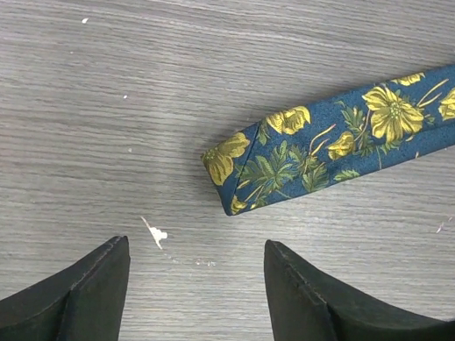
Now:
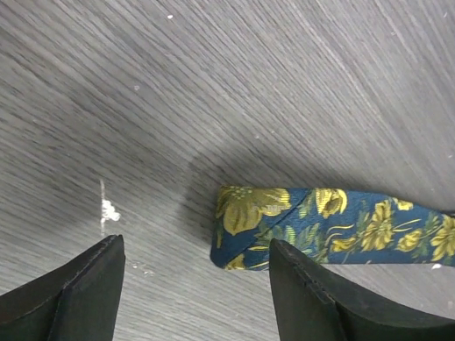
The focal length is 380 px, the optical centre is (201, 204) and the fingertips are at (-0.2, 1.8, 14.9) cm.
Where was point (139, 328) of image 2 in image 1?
[229, 306]
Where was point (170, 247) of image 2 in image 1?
[217, 239]
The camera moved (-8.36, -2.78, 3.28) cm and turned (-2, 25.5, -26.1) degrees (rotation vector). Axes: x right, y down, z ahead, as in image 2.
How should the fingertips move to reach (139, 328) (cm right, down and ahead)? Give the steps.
Match in image 1: (229, 306)
Lens distortion: small
With the camera's turn undone = (229, 306) rotated by (2, -25.5, 26.1) degrees = (8, 263)
Parallax in x = 8 - 139 = -131 px
Pixels from centre = 8 - 201 = -193 px
Depth = (focal length × move right - pixels from centre × move ahead) / parallax = (380 × (-8.36) - (-193) × 3.28) / (-131) = (-3176.8 - (-633.04)) / (-131) = -2543.76 / (-131) = 19.4 cm
Right of the camera = (x - centre x) × depth / focal length = (139 - 201) × 19.4 / 380 = -3.2 cm
Down from the camera = (y - centre y) × depth / focal length = (328 - 204) × 19.4 / 380 = 6.3 cm
From the fingertips = (right, down, depth) - fingertips = (-3.2, 6.3, 19.4) - (-0.2, 1.8, 14.9) = (-3.0, 4.5, 4.5) cm
Would the fingertips close on that exact spot? no
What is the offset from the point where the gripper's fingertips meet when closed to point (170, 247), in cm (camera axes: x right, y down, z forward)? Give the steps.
Match in image 1: (217, 239)
Lens distortion: small
With the camera's turn undone = (217, 239) rotated by (2, -25.5, 26.1) degrees = (29, 191)
Parallax in x = 29 - 170 = -141 px
Pixels from centre = 29 - 201 = -172 px
Depth = (focal length × move right - pixels from centre × move ahead) / parallax = (380 × (-8.36) - (-172) × 3.28) / (-141) = (-3176.8 - (-564.16)) / (-141) = -2612.64 / (-141) = 18.5 cm
Right of the camera = (x - centre x) × depth / focal length = (170 - 201) × 18.5 / 380 = -1.5 cm
Down from the camera = (y - centre y) × depth / focal length = (247 - 204) × 18.5 / 380 = 2.1 cm
From the fingertips = (right, down, depth) - fingertips = (-1.5, 2.1, 18.5) - (-0.2, 1.8, 14.9) = (-1.3, 0.3, 3.6) cm
Would the fingertips close on that exact spot? no
